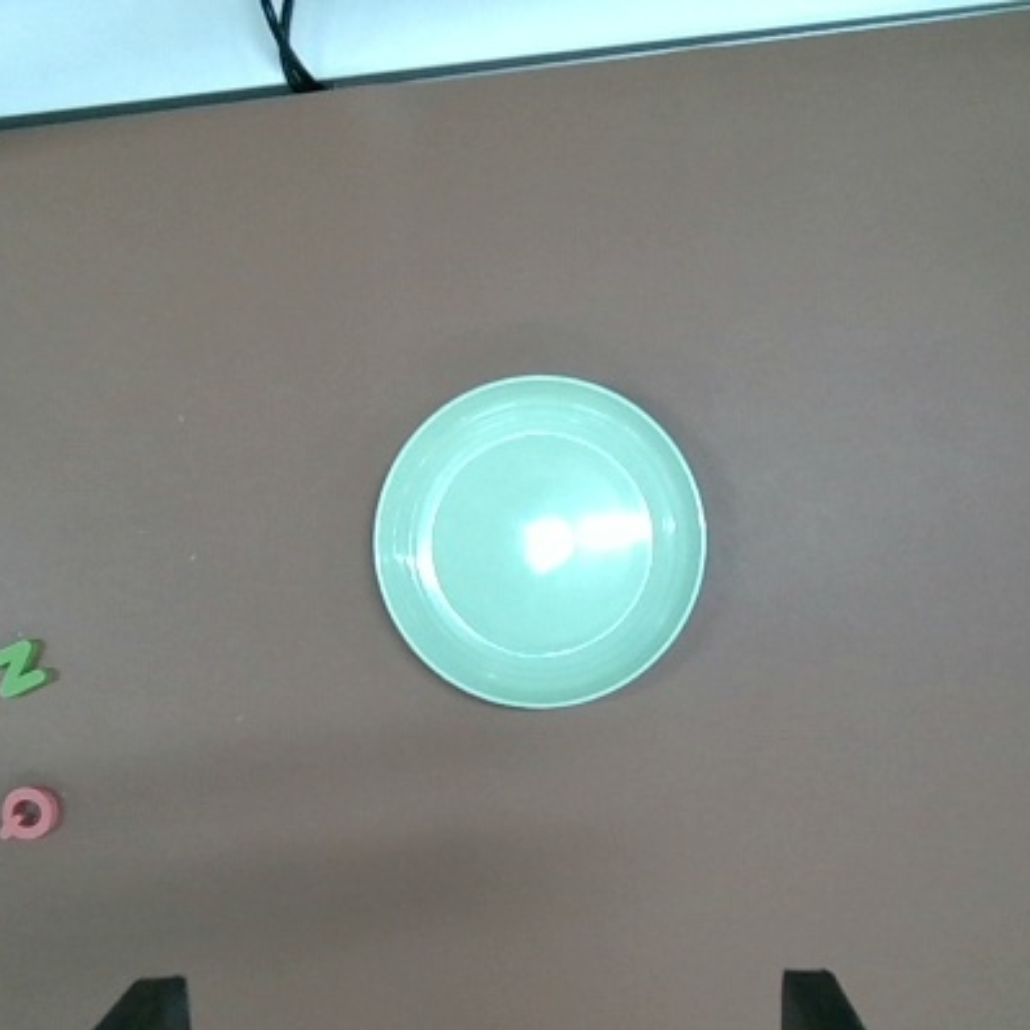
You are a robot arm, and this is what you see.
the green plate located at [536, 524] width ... 20 centimetres
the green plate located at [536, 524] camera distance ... 62 centimetres
